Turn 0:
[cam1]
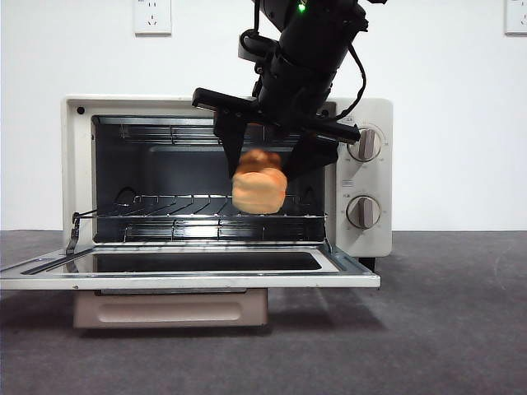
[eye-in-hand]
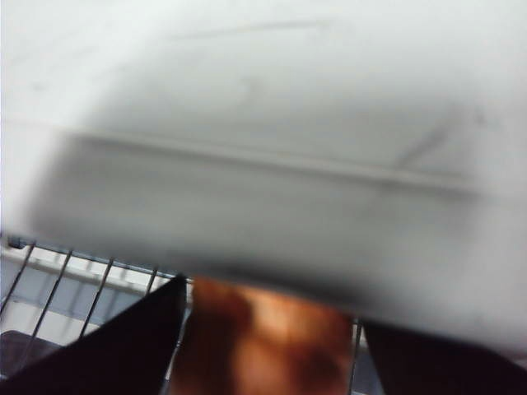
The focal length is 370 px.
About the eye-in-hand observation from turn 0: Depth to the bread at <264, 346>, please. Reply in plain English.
It's 0.106 metres away.
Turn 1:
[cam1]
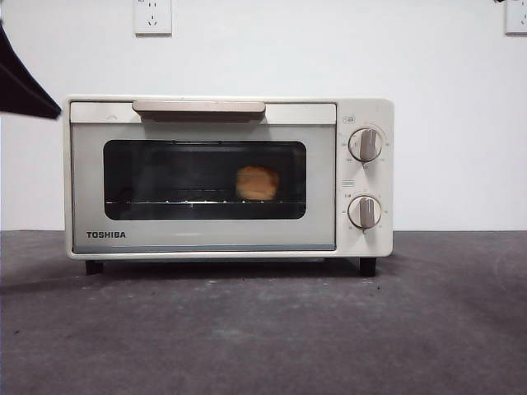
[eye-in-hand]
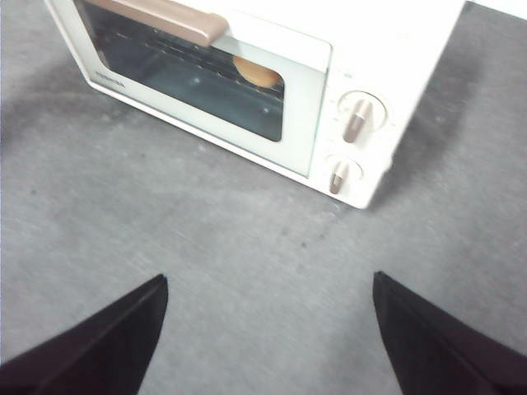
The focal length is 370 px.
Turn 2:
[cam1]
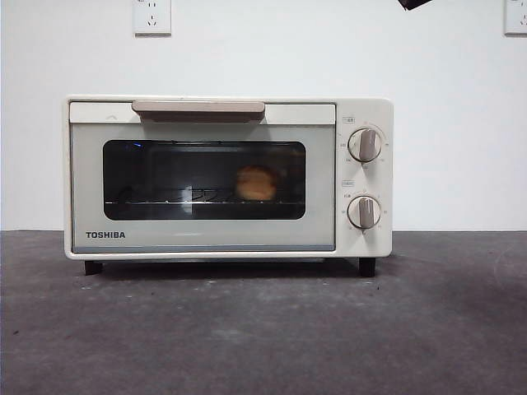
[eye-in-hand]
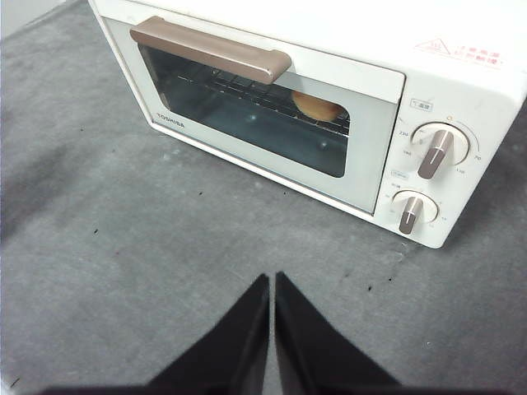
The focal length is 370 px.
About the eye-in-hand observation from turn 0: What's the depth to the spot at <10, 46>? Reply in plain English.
Somewhere near 0.111 metres.
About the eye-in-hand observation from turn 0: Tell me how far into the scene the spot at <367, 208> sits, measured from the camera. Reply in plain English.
0.094 metres from the camera.
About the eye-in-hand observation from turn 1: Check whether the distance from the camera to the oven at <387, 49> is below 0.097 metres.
no
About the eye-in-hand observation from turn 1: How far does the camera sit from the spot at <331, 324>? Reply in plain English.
Somewhere near 0.348 metres.
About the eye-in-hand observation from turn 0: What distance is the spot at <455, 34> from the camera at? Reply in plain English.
It's roughly 0.092 metres from the lens.
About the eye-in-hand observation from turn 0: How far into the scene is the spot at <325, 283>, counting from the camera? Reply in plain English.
It's roughly 0.103 metres from the lens.
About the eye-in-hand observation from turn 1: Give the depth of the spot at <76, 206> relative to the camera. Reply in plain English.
Somewhere near 0.405 metres.
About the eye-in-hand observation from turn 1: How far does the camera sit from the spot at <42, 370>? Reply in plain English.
Its depth is about 0.070 metres.
